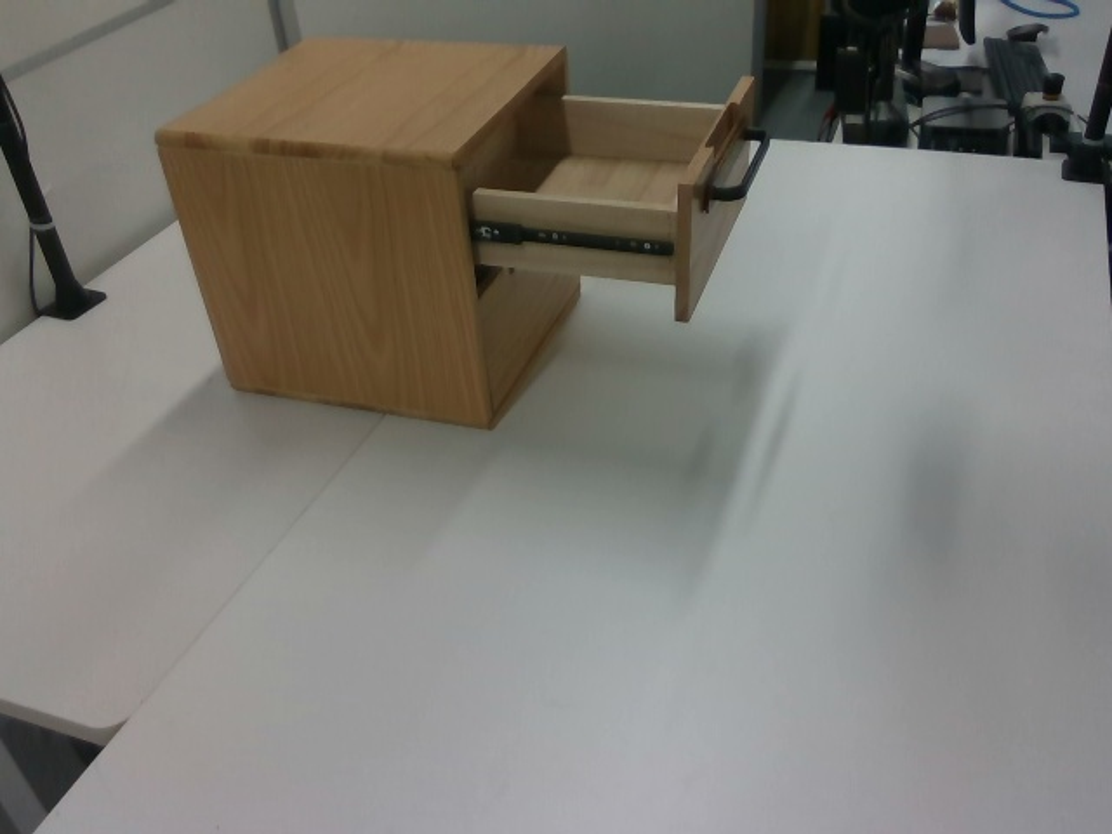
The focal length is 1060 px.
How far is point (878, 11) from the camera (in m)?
0.923
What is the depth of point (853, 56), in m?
0.927
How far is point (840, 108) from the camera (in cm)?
96.1
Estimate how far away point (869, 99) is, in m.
0.965
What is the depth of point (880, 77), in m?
0.959
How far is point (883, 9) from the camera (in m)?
0.922
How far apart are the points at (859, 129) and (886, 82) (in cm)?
9.4
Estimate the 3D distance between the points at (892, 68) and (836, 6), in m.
0.118
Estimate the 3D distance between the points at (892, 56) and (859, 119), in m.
0.092
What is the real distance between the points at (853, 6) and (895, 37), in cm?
7.6
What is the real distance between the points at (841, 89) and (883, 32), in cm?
6.9
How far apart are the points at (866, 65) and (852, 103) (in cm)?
3.9
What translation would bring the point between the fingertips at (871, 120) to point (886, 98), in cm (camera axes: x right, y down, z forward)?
2.2, -2.8, 2.1
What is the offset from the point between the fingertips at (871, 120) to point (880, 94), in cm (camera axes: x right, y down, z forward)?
1.5, -3.2, 2.2
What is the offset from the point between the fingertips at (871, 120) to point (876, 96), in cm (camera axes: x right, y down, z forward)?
1.2, -3.1, 2.4
